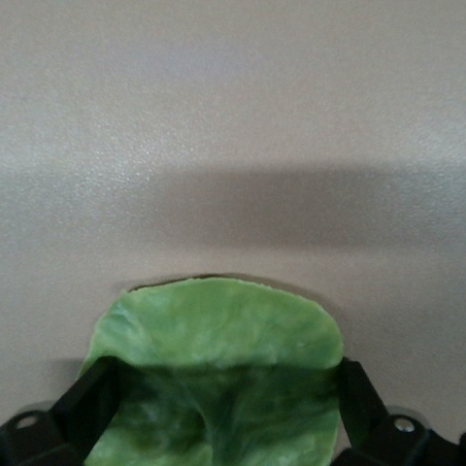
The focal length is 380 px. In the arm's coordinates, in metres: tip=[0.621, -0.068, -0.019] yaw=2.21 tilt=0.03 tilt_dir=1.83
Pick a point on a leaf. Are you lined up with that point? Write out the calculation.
Leaf: at (216, 335)
Going straight down, the gripper lands at: (229, 379)
Gap right in the image ≈ -0.003 m
Gap up in the image ≈ 0.028 m
Image right, in the arm's axes = (cos(yaw), sin(yaw)) = (cos(2.21), sin(2.21)) = (-0.597, 0.803)
Image up, in the arm's axes = (-sin(yaw), cos(yaw)) = (-0.803, -0.597)
Move = gap right × image right + gap up × image up = -0.003 × (-0.597, 0.803) + 0.028 × (-0.803, -0.597) = (-0.021, -0.019) m
Goal = tip + move = (0.621, -0.068) + (-0.021, -0.019) = (0.600, -0.087) m
Distance to move = √((-0.021)² + (-0.019)²) = 0.028 m
Lined up (within 0.02 m)? 0.028 ≥ 0.02, so no
